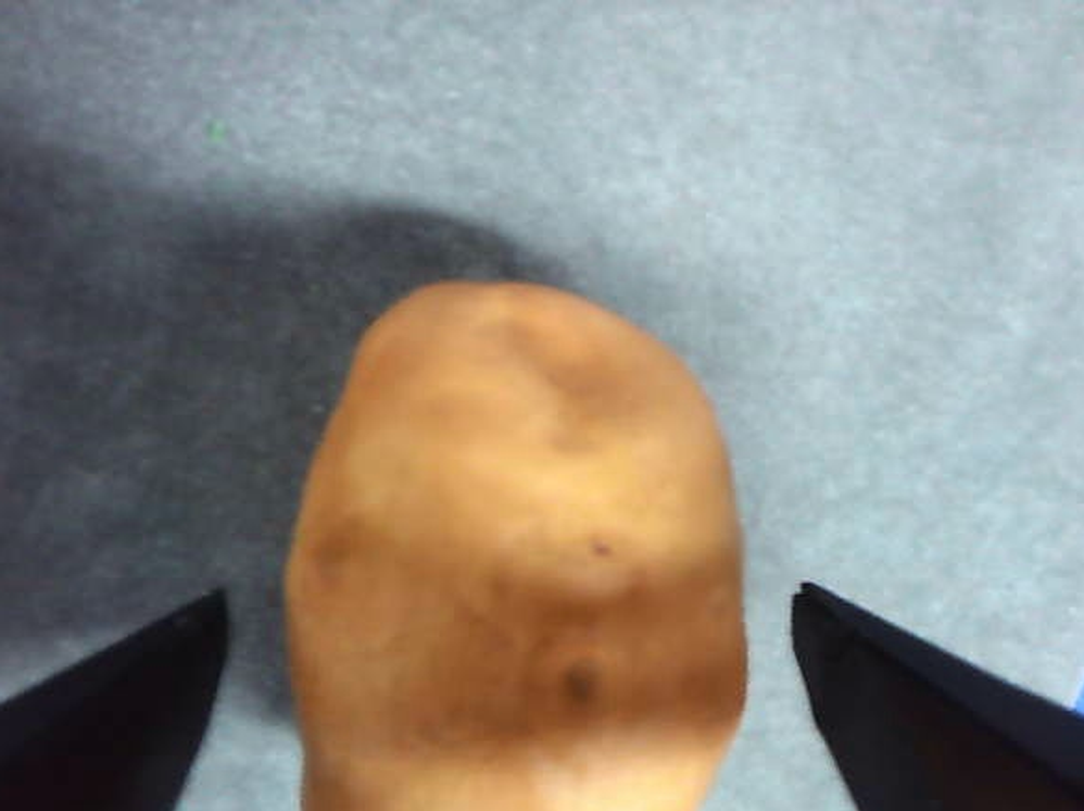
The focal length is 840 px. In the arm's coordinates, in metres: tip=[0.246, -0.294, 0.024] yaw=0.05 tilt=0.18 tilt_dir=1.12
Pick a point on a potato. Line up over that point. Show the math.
Potato: pixel (517, 593)
Where the gripper would land: (511, 615)
Error right in the image ≈ -0.002 m
Error up in the image ≈ 0.018 m
Image right, in the arm's axes = (cos(yaw), sin(yaw)) = (cos(0.05), sin(0.05)) = (0.999, 0.050)
Image up, in the arm's axes = (-sin(yaw), cos(yaw)) = (-0.050, 0.999)
Move = error right × image right + error up × image up = -0.002 × (0.999, 0.050) + 0.018 × (-0.050, 0.999) = (-0.003, 0.018) m
New position = tip + move = (0.246, -0.294) + (-0.003, 0.018) = (0.243, -0.276) m
Distance to move = √((-0.003)² + 0.018²) = 0.018 m
Lined up to begin with (within 0.02 m)? 0.018 < 0.02, so yes
